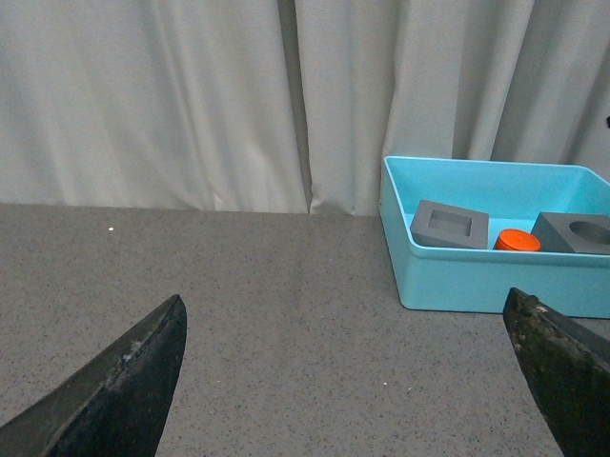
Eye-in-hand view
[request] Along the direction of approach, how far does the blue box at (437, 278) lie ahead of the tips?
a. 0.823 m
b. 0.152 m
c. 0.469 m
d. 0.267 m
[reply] d. 0.267 m
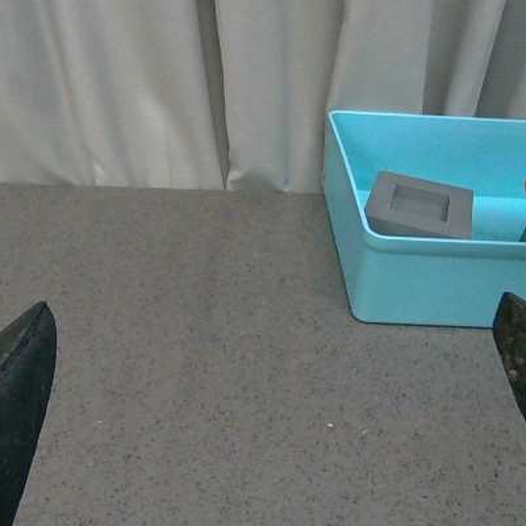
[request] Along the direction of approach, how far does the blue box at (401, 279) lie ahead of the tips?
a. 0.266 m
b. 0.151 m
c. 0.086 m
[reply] a. 0.266 m
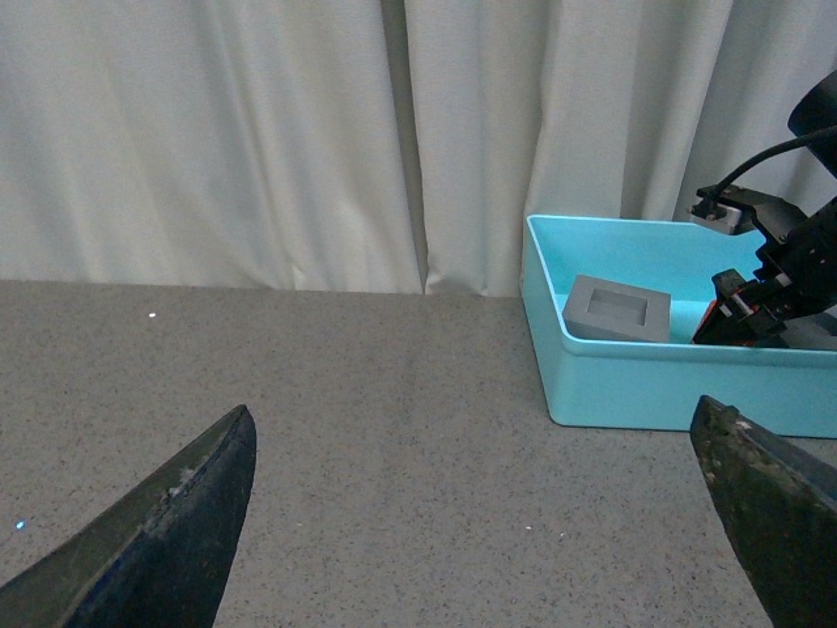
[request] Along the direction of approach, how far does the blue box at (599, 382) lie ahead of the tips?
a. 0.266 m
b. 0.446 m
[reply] a. 0.266 m
